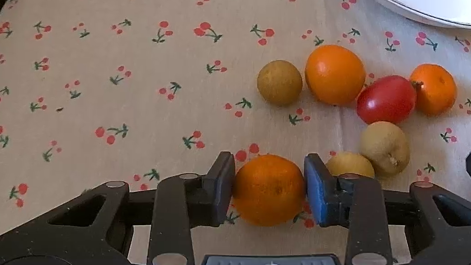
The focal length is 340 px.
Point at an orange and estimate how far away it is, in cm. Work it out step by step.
Location: (268, 189)
Edges: (257, 157), (279, 223)
Size in pixels = √((279 - 257)² + (223 - 157)²) = 70 px
Physical size ≈ 3.0 cm
Depth = focal length × physical size / size in pixels = 340 × 3.0 / 70 = 14.6 cm
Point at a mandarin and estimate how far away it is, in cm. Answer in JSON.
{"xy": [434, 85], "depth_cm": 19.3}
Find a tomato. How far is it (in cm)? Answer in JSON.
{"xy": [389, 99], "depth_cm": 18.3}
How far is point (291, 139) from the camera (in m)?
0.189
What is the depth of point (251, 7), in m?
0.237
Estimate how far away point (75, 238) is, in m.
0.061
